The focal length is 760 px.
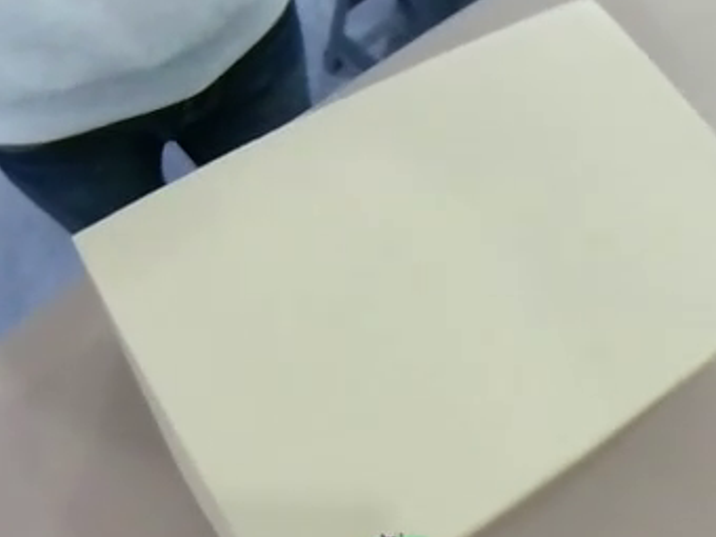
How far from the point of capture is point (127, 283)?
1.134ft

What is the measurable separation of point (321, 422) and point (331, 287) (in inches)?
2.50

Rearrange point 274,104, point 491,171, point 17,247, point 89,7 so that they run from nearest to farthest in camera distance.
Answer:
point 491,171 < point 89,7 < point 274,104 < point 17,247

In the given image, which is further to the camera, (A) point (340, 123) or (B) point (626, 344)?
(A) point (340, 123)

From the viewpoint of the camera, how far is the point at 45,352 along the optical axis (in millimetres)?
455

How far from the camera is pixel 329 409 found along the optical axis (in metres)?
0.328

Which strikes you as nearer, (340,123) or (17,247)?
(340,123)

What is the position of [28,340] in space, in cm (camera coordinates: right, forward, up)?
(-21.1, 45.7, -4.2)

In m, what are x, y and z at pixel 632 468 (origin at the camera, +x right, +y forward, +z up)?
(0.172, 0.446, -0.123)

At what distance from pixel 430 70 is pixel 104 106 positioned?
320 mm

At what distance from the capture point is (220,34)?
0.607 meters

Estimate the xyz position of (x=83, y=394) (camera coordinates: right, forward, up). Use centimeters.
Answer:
(-17.0, 44.6, -7.5)

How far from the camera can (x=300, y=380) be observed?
0.332 m

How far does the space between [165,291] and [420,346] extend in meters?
0.119

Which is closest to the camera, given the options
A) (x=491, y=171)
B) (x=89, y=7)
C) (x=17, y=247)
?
(x=491, y=171)

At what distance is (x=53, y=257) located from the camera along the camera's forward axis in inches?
60.29

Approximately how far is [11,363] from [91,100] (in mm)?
242

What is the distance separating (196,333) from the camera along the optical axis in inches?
13.31

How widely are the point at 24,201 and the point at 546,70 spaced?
143.7cm

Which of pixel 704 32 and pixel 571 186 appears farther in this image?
pixel 704 32

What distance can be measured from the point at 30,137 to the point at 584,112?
1.502 feet

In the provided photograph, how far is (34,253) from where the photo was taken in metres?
1.531

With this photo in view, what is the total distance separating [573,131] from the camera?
1.307ft
